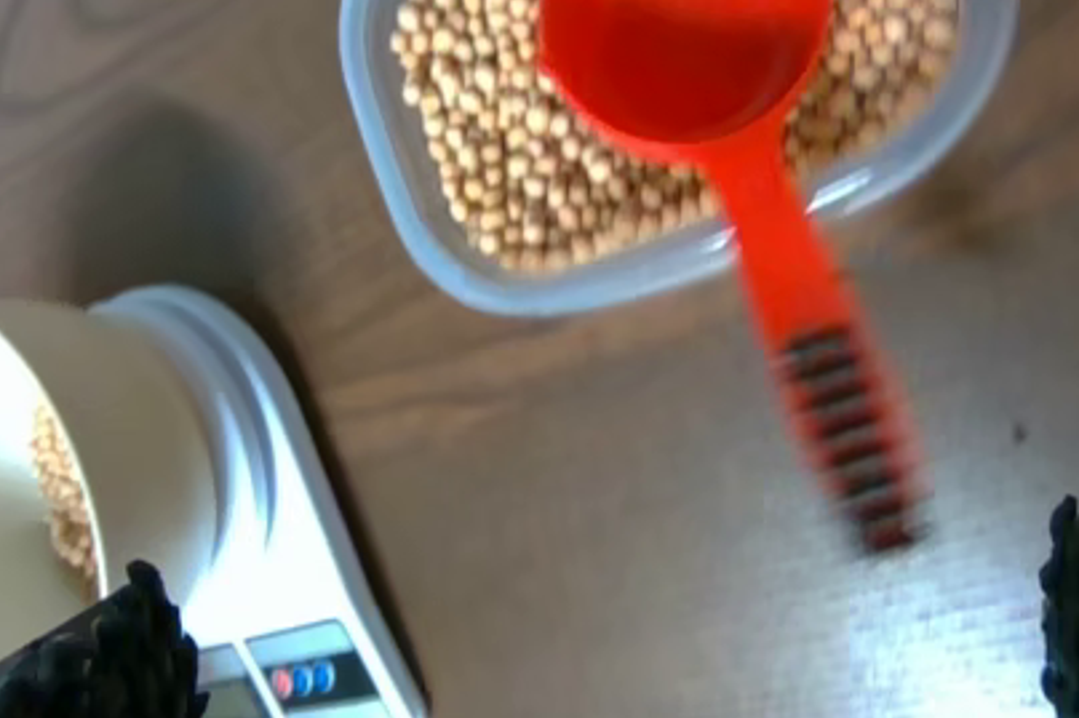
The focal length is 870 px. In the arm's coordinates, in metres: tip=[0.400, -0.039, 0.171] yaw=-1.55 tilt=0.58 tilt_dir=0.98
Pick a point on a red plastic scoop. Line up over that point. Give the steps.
Red plastic scoop: at (685, 1)
Spot straight below the gripper: (880, 372)
Error right in the picture ≈ -0.040 m
Error up in the picture ≈ 0.098 m
Picture right, in the arm's axes = (cos(yaw), sin(yaw)) = (cos(-1.55), sin(-1.55)) = (0.021, -1.000)
Picture up, in the arm's axes = (-sin(yaw), cos(yaw)) = (1.000, 0.021)
Move = error right × picture right + error up × picture up = -0.040 × (0.021, -1.000) + 0.098 × (1.000, 0.021) = (0.097, 0.042) m
Target = tip + move = (0.400, -0.039) + (0.097, 0.042) = (0.497, 0.003) m
Distance to move = √(0.097² + 0.042²) = 0.106 m
Lined up to begin with (within 0.02 m)? 0.106 ≥ 0.02, so no
